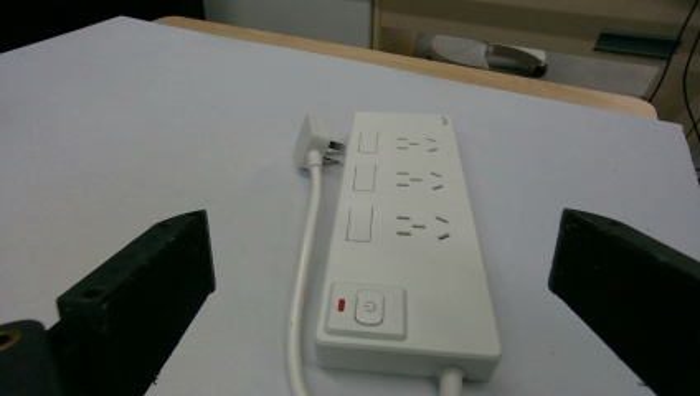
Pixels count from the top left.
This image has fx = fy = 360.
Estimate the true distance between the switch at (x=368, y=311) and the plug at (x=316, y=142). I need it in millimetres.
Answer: Approximately 143 millimetres
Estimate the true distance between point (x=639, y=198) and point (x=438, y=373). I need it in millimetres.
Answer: Approximately 218 millimetres
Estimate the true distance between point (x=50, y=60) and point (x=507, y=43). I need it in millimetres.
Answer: Approximately 1325 millimetres
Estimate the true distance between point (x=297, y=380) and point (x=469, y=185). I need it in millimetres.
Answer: Approximately 187 millimetres
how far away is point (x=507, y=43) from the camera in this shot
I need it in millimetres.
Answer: Approximately 1294 millimetres
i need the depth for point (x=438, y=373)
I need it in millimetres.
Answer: Approximately 167 millimetres
